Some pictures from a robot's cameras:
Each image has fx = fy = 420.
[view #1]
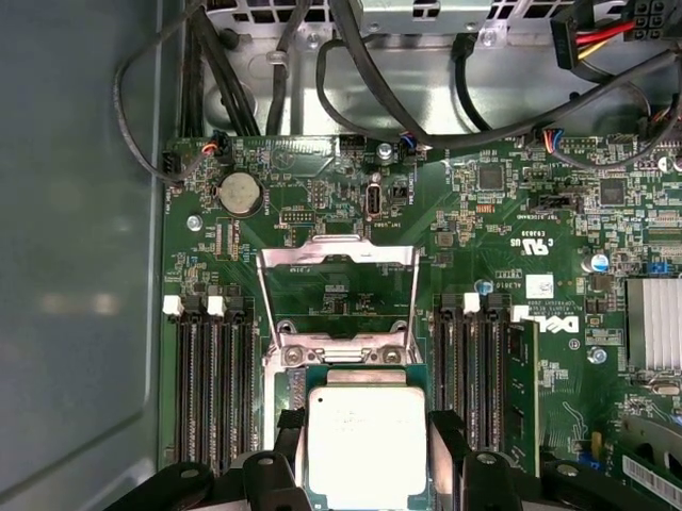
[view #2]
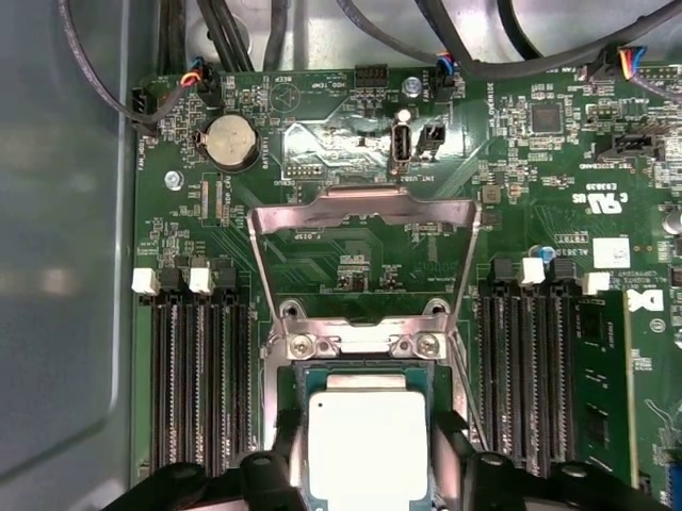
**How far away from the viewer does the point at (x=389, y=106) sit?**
16.6 centimeters

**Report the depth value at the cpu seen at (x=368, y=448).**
14.8 centimeters

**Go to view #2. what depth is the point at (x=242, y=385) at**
15.9 centimeters

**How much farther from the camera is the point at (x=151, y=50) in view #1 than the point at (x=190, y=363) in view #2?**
3.0 centimeters

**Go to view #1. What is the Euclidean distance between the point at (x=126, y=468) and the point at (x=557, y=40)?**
25.9 centimeters

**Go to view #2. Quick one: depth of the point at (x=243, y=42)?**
18.7 centimeters

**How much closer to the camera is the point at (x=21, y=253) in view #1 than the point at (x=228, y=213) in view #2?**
4.1 centimeters

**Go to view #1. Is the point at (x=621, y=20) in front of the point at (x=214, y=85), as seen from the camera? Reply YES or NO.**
YES

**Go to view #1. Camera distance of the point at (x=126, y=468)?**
18.2 centimeters

